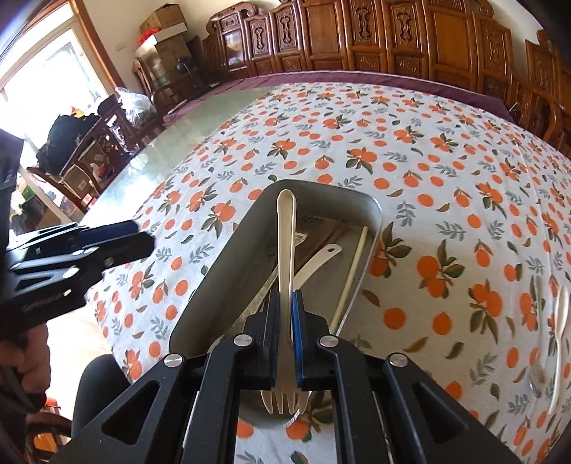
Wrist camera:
Relative to the camera, pixel column 177, row 198 sits at a depth of 38 centimetres.
The scene depth at pixel column 128, row 123 is 116 centimetres.
Along the depth axis, pixel column 423, row 339 lies beyond pixel column 233, row 365 by 9 centimetres.
The distance from the camera to pixel column 408, row 273 is 19 centimetres.
Along the camera's viewing axis, pixel column 342, row 149 is 33 centimetres out.
Pixel column 184, row 268 lies at roughly 27 centimetres from the camera.
Pixel column 233, row 365 and pixel column 184, row 268 are 24 centimetres apart.
